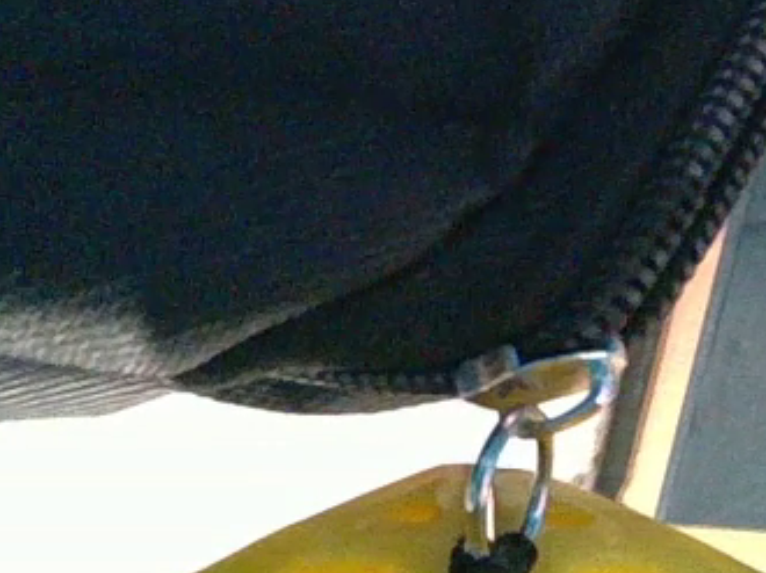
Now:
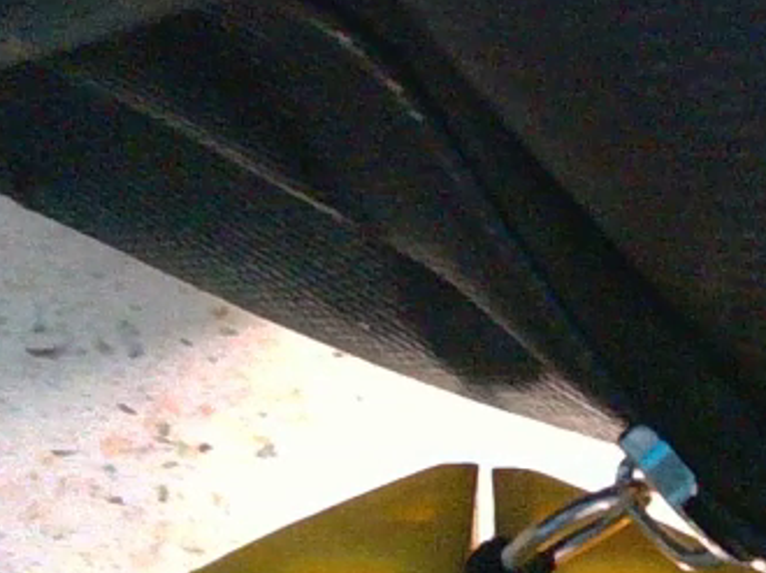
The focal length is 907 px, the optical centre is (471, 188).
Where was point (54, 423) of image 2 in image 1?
out of view
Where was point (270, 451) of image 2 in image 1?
out of view
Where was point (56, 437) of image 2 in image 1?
out of view
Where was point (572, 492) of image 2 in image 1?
on the gripper
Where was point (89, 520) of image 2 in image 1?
out of view
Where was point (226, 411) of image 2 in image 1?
out of view
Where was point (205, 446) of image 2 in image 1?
out of view
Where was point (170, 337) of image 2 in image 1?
out of view
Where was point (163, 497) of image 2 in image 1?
out of view
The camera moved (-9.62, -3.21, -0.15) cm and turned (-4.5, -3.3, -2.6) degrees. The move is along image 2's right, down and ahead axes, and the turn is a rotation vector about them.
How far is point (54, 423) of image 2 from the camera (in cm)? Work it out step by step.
In image 1: out of view, so can't triangulate
Depth by eye ≈ 11.1 cm
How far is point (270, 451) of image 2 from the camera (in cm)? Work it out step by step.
In image 1: out of view, so can't triangulate
Depth by eye ≈ 11.9 cm
